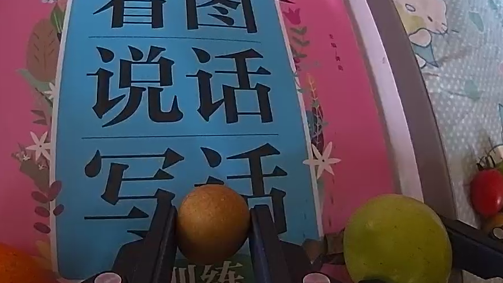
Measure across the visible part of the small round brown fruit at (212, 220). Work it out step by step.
Physical span: about 2.7 cm
Edges: (208, 264), (217, 184)
Span in pixels = sqrt((217 - 208)^2 + (264 - 184)^2) = 81 px
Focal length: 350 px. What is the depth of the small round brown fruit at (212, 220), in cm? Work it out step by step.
Distance = focal length * physical span / span in pixels = 350 * 2.7 / 81 = 11.7 cm
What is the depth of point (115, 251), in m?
0.124
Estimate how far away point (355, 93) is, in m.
0.179
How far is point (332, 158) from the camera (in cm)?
16.1
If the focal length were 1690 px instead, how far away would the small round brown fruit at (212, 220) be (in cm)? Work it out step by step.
Distance = focal length * physical span / span in pixels = 1690 * 2.7 / 81 = 56.3 cm
